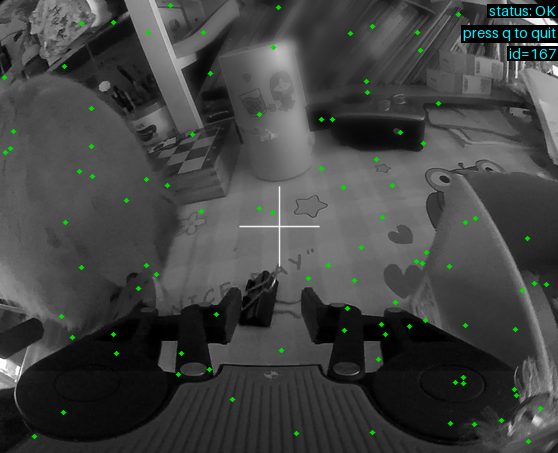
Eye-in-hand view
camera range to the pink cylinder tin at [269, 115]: 0.26 m
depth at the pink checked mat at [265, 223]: 0.28 m
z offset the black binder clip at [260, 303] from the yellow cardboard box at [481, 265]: 0.12 m
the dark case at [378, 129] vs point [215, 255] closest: point [215, 255]
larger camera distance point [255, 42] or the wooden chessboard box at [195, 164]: point [255, 42]
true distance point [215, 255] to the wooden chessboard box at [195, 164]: 0.12 m
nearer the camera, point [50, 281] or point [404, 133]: point [50, 281]
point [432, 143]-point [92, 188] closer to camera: point [92, 188]
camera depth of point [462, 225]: 0.09 m
